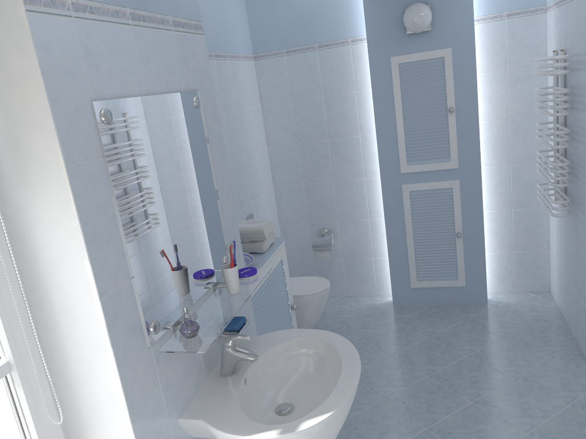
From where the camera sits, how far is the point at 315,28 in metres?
3.75

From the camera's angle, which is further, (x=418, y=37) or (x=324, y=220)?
(x=324, y=220)

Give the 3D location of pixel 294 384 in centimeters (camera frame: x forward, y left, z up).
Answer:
(187, -1, -61)

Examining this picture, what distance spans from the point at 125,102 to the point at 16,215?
0.41 m

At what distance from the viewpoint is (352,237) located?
13.6 ft

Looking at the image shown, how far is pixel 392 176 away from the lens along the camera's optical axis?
3711 millimetres

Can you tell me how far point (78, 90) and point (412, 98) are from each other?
272 centimetres

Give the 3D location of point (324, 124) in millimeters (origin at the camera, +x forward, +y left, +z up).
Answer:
(3933, -242, 734)

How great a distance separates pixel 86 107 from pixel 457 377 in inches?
101

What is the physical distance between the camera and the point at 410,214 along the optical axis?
375 cm

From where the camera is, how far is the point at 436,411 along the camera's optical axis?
2.70 m

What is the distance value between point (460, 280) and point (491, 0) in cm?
197

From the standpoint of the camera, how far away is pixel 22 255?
126 centimetres

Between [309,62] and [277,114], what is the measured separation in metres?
0.47

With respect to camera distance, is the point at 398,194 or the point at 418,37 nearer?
the point at 418,37

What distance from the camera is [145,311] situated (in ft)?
4.64

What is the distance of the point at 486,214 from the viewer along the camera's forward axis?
3.81 metres

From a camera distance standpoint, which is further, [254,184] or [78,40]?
[254,184]

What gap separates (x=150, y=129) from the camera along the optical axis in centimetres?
150

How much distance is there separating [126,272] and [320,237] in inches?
115

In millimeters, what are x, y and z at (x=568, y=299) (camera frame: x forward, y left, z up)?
(3286, -1784, -517)

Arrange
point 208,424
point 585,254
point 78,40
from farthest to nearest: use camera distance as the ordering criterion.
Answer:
1. point 585,254
2. point 208,424
3. point 78,40

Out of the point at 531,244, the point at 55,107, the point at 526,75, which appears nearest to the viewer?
the point at 55,107
